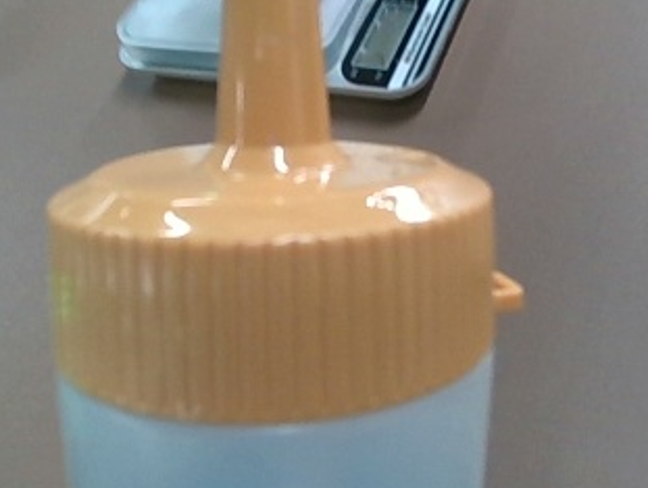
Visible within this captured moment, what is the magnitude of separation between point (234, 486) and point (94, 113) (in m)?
0.454

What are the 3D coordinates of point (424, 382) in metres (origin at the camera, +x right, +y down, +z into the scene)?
(0.010, 0.014, 0.082)

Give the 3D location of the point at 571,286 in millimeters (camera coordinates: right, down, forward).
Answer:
(108, 18, 347)

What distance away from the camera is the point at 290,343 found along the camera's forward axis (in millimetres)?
76

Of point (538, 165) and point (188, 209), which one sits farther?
point (538, 165)

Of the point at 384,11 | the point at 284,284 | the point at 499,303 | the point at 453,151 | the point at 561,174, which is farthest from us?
the point at 384,11

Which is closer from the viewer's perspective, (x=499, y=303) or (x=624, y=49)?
(x=499, y=303)

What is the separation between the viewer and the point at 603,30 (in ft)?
1.420

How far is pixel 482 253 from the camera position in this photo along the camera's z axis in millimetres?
88

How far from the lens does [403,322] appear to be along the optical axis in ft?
0.256

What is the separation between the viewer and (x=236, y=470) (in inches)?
3.17

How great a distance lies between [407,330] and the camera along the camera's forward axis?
0.079 metres

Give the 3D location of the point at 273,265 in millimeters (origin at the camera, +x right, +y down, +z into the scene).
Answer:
(-4, 2, 74)

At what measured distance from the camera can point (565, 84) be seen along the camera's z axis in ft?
1.365

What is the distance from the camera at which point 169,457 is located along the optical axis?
0.268ft

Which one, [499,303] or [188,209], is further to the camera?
[499,303]

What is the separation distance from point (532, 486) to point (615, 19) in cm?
26.6

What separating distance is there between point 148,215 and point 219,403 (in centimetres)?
1.9

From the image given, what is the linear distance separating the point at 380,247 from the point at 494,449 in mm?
261

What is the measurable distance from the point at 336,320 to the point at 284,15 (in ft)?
0.116

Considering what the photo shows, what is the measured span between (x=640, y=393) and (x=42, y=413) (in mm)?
261

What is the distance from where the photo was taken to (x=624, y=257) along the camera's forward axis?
0.349 m

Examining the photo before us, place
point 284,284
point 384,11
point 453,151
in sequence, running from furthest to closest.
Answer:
1. point 384,11
2. point 453,151
3. point 284,284
